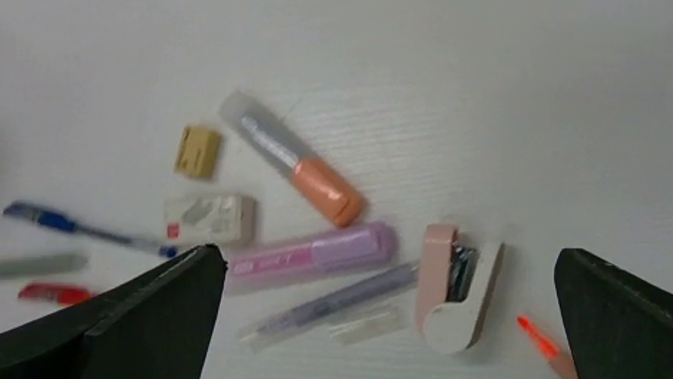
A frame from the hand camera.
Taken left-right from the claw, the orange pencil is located 8.8cm to the right.
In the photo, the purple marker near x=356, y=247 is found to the left of the gripper.
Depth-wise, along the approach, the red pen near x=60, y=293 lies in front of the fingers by 10.7cm.
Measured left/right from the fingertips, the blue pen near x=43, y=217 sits 24.1cm to the left.
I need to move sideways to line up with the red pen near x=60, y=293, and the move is 22.0cm to the left.
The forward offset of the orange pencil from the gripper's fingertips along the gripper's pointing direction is 3.5cm.
